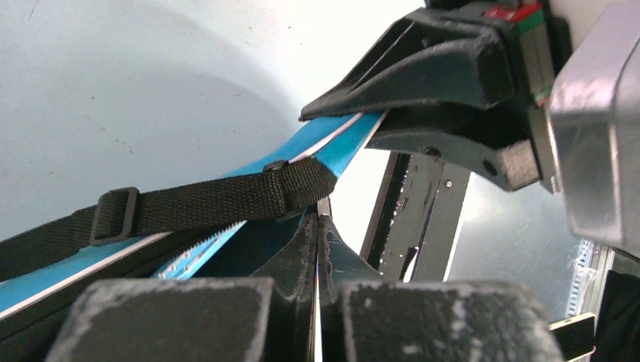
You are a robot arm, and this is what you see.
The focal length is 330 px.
Work out how far the black strap is from the camera's viewpoint.
a. 68 mm
b. 130 mm
b. 130 mm
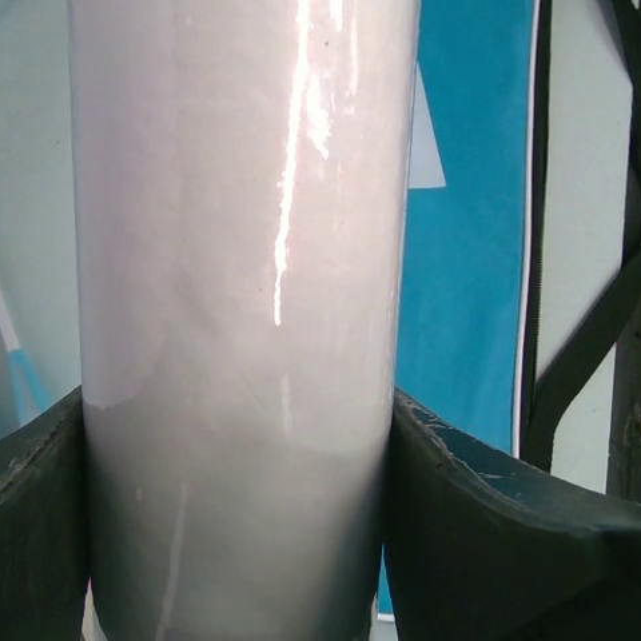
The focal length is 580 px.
Work out how far the long white tube at pixel (245, 96) is from the camera's viewpoint.
a. 56 mm
b. 81 mm
c. 117 mm
b. 81 mm
